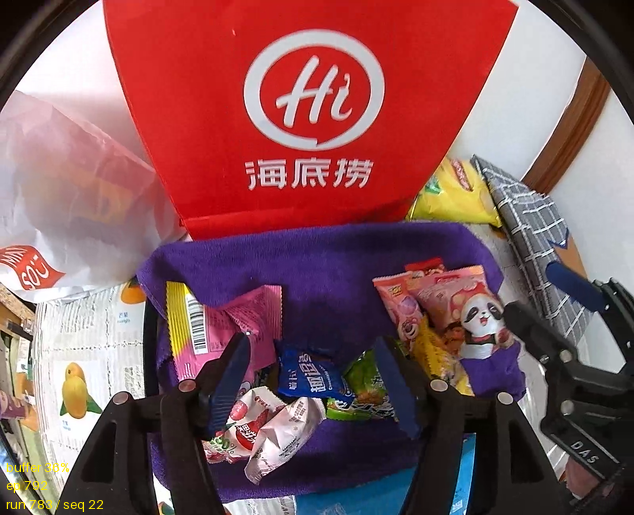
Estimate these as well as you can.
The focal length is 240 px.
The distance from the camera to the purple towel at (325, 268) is 22.8 centimetres.
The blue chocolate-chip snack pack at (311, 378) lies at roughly 14.3 centimetres from the camera.
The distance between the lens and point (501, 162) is 34.1 centimetres.
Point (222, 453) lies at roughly 11.4 centimetres from the camera.
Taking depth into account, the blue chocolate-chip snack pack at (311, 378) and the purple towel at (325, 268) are 11.0 centimetres apart.
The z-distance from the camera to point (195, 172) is 14.7 centimetres.
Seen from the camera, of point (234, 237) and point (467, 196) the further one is point (467, 196).
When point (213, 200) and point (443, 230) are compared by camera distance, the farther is point (443, 230).
